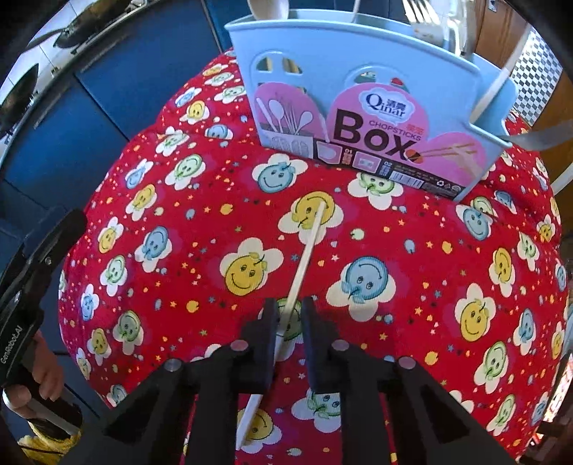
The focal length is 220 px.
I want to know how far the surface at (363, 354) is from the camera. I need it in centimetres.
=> 7.2 centimetres.
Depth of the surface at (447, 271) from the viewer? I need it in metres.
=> 0.117 metres.
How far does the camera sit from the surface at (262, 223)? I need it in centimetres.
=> 14.8 centimetres.
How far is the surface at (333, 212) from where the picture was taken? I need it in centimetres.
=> 14.2 centimetres.
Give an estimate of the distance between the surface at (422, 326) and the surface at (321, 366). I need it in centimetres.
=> 8.0 centimetres.
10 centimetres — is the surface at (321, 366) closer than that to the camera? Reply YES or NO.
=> YES.
